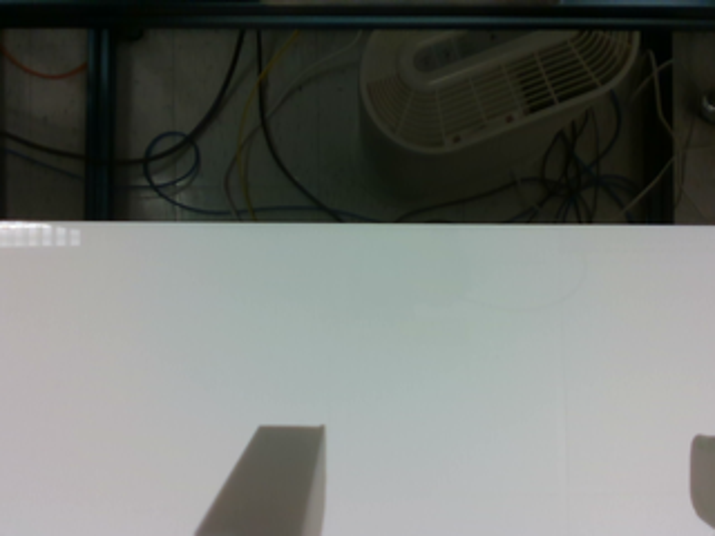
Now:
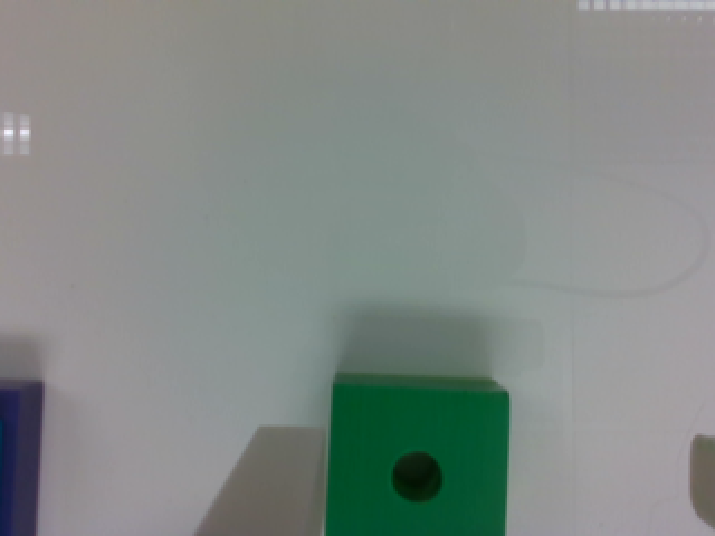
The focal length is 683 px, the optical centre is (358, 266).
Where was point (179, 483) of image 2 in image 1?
out of view
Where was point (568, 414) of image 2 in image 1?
out of view
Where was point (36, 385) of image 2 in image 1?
out of view
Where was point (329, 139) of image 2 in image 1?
[369, 464]
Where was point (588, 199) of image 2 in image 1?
[519, 500]
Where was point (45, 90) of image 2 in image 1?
[207, 437]
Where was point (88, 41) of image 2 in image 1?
[231, 408]
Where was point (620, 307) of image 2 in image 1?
out of view
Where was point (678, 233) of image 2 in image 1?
[570, 519]
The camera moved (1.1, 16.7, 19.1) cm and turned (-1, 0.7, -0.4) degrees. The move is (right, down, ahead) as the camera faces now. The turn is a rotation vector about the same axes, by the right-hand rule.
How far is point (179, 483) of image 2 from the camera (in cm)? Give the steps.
In image 1: out of view, so can't triangulate
Depth by eye ≈ 25.1 cm
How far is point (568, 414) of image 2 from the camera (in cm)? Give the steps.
In image 1: out of view, so can't triangulate
Depth by eye ≈ 25.2 cm
